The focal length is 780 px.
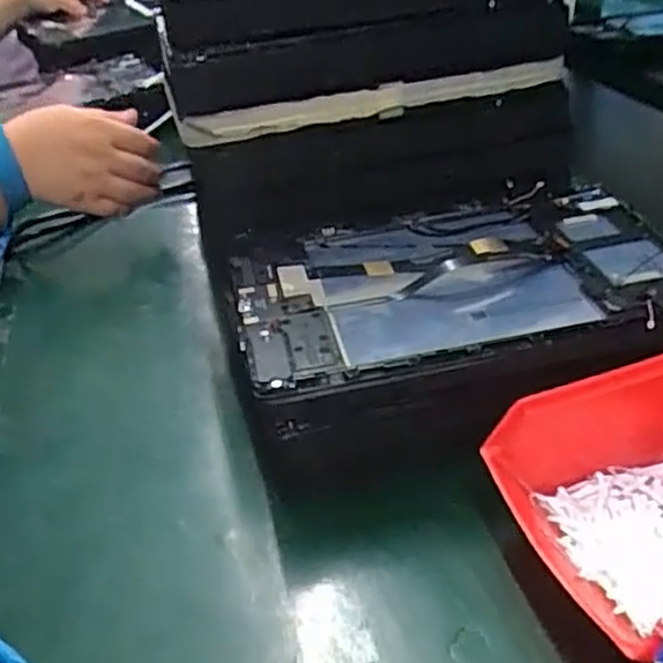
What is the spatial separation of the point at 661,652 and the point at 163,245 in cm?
51.9

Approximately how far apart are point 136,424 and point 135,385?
44 mm

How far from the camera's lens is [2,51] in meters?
1.129

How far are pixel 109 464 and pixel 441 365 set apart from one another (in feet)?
0.646

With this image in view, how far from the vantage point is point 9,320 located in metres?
0.584

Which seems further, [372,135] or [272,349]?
[372,135]

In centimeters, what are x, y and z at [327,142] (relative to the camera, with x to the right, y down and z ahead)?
(-0.2, -11.7, 48.3)

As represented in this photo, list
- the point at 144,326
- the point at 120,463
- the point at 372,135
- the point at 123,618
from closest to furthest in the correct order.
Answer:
the point at 123,618 → the point at 120,463 → the point at 372,135 → the point at 144,326

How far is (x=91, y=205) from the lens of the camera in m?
0.617

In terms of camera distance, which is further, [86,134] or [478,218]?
[86,134]

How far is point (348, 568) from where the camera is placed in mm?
355

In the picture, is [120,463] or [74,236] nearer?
[120,463]

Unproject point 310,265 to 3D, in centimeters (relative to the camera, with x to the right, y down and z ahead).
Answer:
(-1.2, -3.8, 44.4)

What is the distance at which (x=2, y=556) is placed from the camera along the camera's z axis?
1.249 ft

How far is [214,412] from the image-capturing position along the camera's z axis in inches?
18.08

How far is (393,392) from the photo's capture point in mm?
365

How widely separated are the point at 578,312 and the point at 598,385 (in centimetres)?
4.8

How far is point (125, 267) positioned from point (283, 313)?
0.295 metres

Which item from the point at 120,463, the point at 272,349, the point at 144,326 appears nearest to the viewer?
the point at 272,349

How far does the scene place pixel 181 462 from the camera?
0.428 metres

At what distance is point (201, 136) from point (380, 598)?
0.282m

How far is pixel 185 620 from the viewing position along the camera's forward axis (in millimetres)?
337

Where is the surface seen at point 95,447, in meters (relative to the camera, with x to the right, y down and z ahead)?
(-0.137, 0.067, 0.449)
